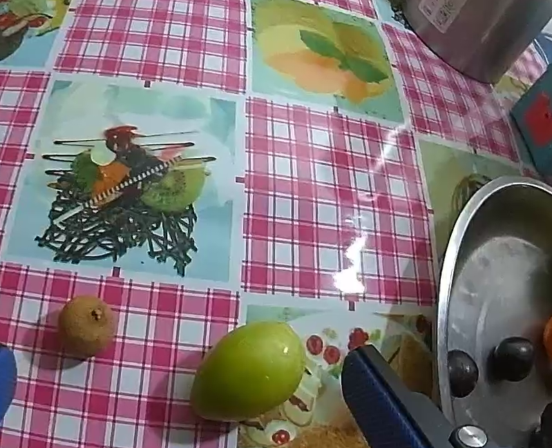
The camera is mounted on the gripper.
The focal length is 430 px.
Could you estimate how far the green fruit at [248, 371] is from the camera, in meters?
0.160 meters from the camera.
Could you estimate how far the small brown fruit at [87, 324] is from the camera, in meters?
0.158 meters from the camera.
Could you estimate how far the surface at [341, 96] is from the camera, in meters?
0.279 meters from the camera.
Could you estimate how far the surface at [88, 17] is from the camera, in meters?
0.246 meters from the camera.
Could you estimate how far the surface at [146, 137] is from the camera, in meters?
0.224 meters from the camera.
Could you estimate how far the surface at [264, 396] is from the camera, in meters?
0.161 meters from the camera.
